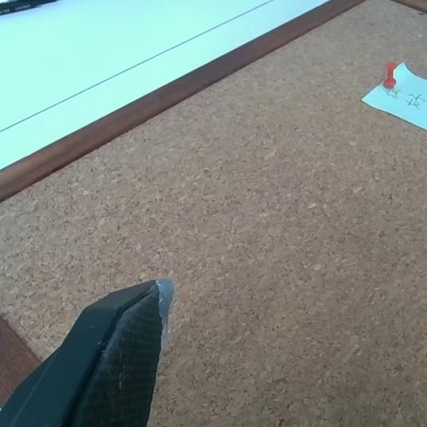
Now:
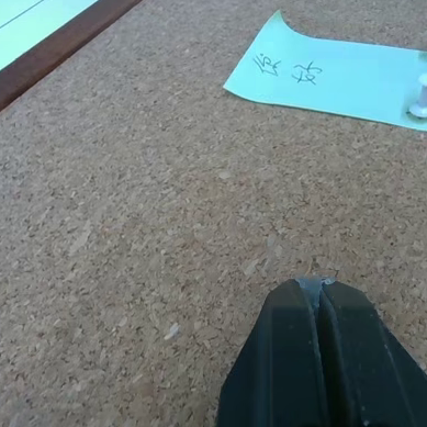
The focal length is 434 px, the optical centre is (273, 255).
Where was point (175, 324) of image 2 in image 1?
[314, 203]
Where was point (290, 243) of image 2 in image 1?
[380, 185]
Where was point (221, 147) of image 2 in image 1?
[353, 129]
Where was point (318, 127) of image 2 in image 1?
[412, 133]
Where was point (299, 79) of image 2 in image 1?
[409, 103]
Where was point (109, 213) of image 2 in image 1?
[287, 145]
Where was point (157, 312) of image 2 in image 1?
[306, 195]
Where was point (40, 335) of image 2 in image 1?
[247, 189]
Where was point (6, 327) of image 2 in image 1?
[231, 181]
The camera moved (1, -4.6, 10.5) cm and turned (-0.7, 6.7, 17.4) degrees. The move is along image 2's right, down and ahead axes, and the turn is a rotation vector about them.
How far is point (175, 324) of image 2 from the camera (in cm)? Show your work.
Match in image 1: (314, 203)
Lens distortion: small
Corrected for the turn = (314, 203) rotated by (0.7, -6.7, -17.4) degrees = (246, 196)
Disparity in y = 196 − 324 = -128 px
Pixels from centre = 196 − 255 = -59 px
Depth = (focal length × move down − pixels from centre × move ahead) / disparity = (434 × (-4.6) − (-59) × 10.5) / (-128) = (-1996.4 − (-619.5)) / (-128) = -1376.9 / (-128) = 10.8 cm
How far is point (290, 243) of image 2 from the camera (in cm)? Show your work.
Match in image 1: (380, 185)
Lens distortion: small
Corrected for the turn = (380, 185) rotated by (0.7, -6.7, -17.4) degrees = (302, 160)
Disparity in y = 160 − 243 = -83 px
Pixels from centre = 160 − 255 = -95 px
Depth = (focal length × move down − pixels from centre × move ahead) / disparity = (434 × (-4.6) − (-95) × 10.5) / (-83) = (-1996.4 − (-997.5)) / (-83) = -998.9 / (-83) = 12.0 cm
